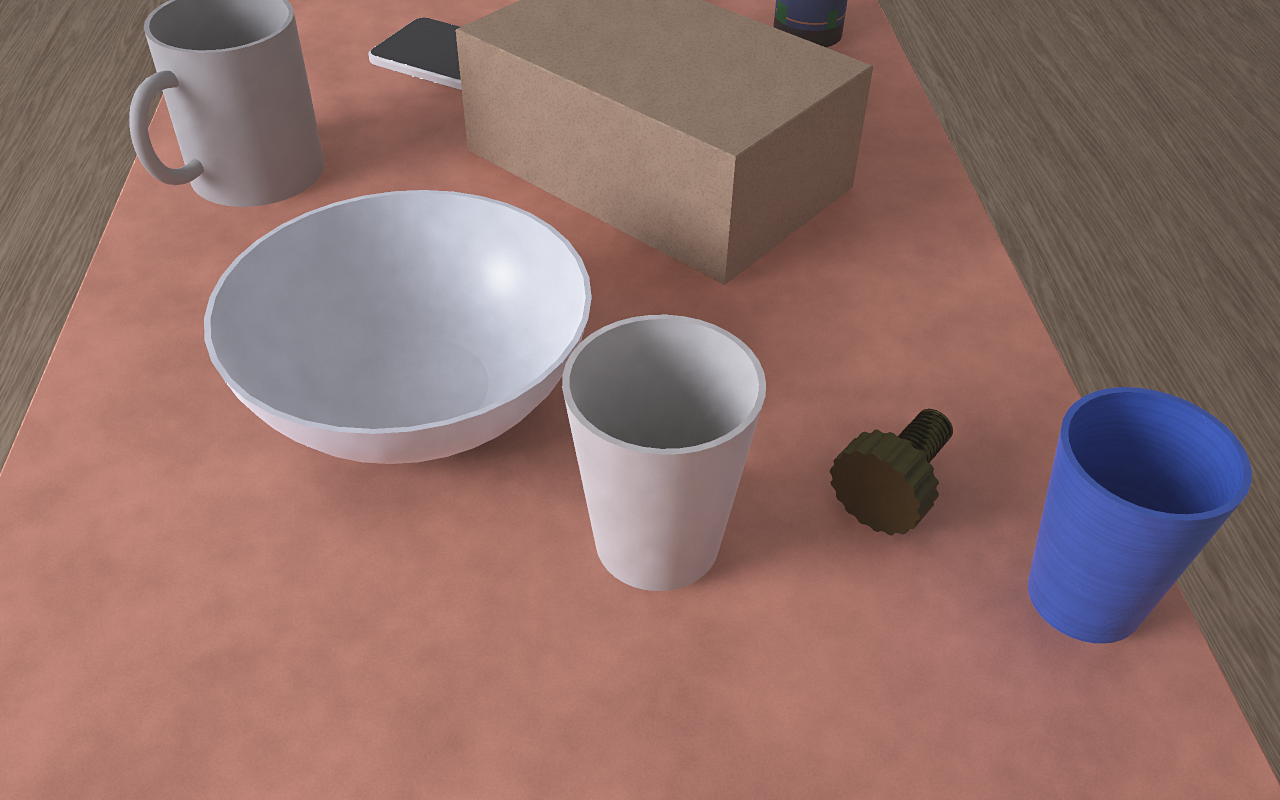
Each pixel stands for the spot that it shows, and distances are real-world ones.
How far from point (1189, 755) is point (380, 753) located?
1.074ft

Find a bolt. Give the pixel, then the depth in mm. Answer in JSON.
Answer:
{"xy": [892, 473], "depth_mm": 516}

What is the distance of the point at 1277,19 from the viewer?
2.795 metres

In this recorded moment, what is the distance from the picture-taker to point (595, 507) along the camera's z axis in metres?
0.492

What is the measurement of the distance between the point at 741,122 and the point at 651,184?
6.6cm

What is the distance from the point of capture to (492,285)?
2.093ft

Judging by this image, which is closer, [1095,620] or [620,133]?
[1095,620]

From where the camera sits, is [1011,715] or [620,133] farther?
[620,133]

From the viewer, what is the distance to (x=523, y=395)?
1.706 feet

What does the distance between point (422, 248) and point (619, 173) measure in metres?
0.129

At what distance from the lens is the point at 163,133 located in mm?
791

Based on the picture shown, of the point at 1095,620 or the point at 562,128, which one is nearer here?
the point at 1095,620

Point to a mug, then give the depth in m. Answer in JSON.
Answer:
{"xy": [231, 100], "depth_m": 0.679}

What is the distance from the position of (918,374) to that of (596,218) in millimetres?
229

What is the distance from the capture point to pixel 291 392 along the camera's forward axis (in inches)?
23.10

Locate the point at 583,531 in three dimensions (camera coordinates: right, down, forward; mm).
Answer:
(-27, 62, 544)

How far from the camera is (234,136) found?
695 millimetres

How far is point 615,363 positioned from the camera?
1.649 ft

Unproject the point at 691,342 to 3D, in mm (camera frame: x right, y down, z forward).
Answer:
(22, -25, 501)
